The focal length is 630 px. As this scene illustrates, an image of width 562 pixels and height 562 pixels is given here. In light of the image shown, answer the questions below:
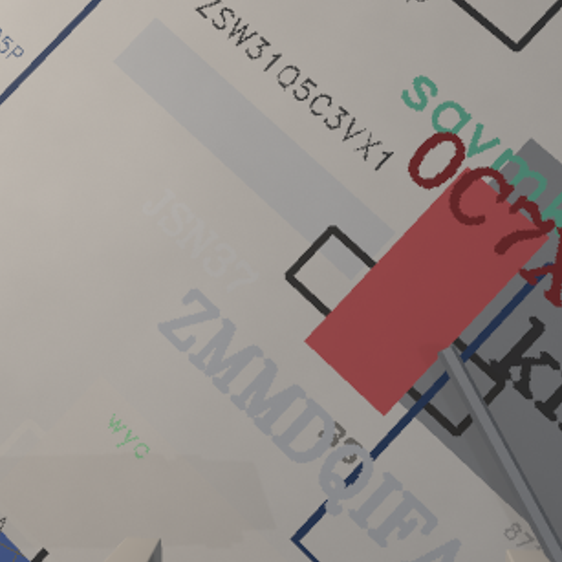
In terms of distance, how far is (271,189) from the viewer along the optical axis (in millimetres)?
219

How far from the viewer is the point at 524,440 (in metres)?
0.195

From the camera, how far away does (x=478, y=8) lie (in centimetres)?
21.8

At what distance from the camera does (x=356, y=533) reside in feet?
0.653

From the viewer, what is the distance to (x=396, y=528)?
0.197 m

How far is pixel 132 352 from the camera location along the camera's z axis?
21.8 centimetres

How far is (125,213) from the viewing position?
0.741 ft

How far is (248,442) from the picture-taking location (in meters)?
0.208

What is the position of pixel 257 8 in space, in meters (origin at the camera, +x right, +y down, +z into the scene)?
(-0.008, -0.096, 0.230)

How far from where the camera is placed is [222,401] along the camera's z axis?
212 millimetres
